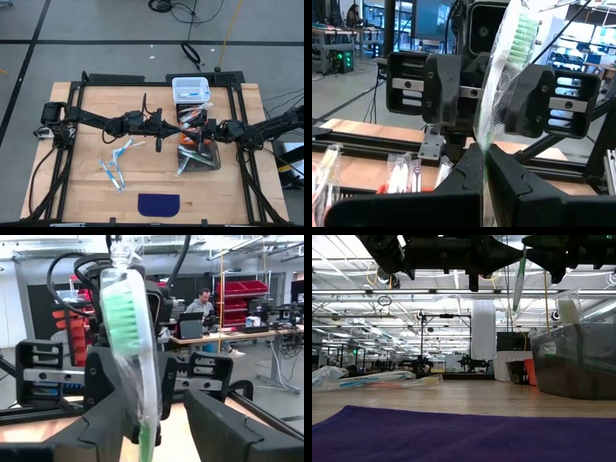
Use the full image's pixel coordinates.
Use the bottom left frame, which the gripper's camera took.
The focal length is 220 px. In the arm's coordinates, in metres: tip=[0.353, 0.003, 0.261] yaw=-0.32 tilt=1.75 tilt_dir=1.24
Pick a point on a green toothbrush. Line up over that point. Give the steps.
Green toothbrush: at (131, 331)
Where the gripper would land: (156, 427)
Offset right in the image ≈ -0.009 m
Offset up in the image ≈ -0.012 m (measured in the arm's xy plane; from this camera angle, the point appears above the landing spot)
Image right, in the arm's axes = (cos(yaw), sin(yaw)) = (cos(-0.32), sin(-0.32)) = (0.949, -0.315)
Image up, in the arm's axes = (-sin(yaw), cos(yaw)) = (0.315, 0.949)
Move = offset right × image right + offset up × image up = -0.009 × (0.949, -0.315) + (-0.012) × (0.315, 0.949) = (-0.012, -0.009) m
Goal = tip + move = (0.353, 0.003) + (-0.012, -0.009) = (0.341, -0.006) m
Length of the move = √((-0.012)² + (-0.009)²) = 0.015 m
Lined up already (within 0.02 m)? 0.015 < 0.02, so yes
